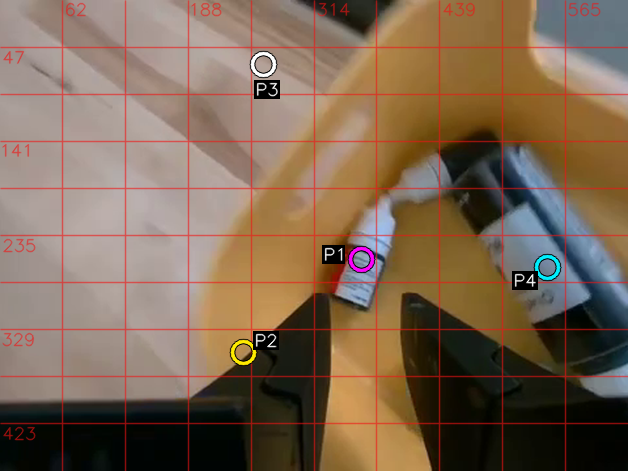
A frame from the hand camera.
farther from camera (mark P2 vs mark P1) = Mark P1
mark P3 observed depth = 22.3 centimetres
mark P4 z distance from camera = 13.8 centimetres
